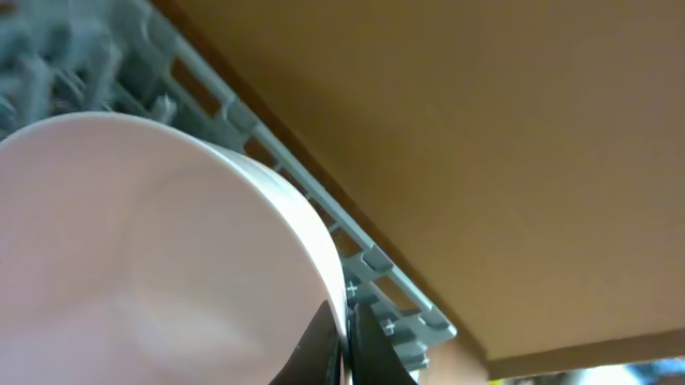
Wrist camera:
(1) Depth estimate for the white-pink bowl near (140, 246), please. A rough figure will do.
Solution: 13 centimeters
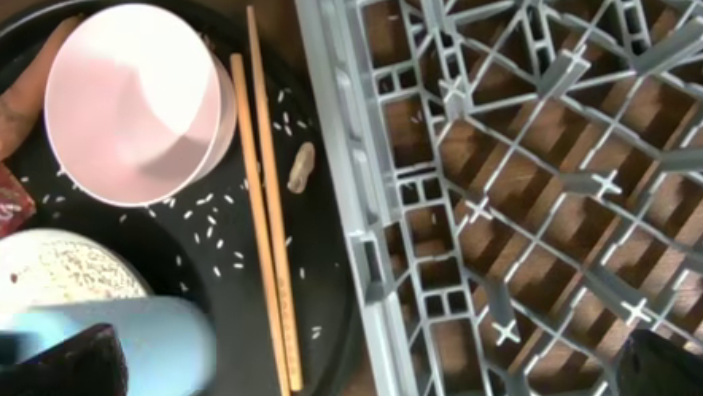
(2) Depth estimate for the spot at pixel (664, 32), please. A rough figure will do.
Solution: 27 centimeters
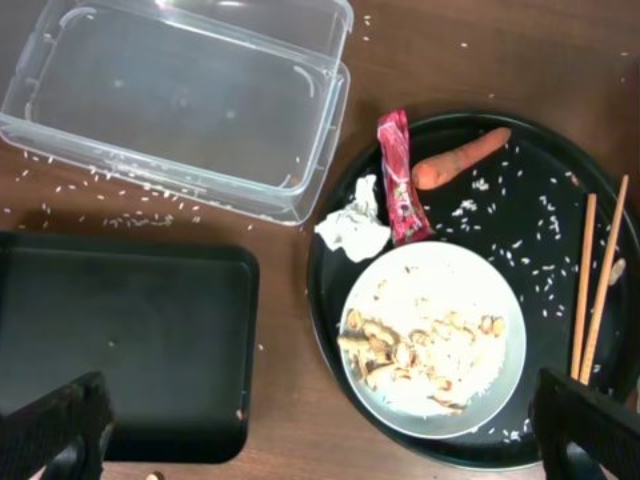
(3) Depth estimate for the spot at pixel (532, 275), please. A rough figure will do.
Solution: 46 centimeters
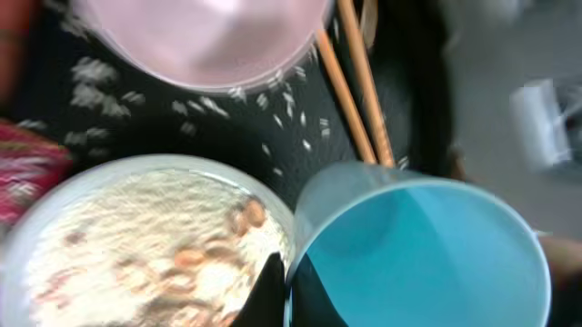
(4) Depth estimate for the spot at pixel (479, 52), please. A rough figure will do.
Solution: 18 centimeters
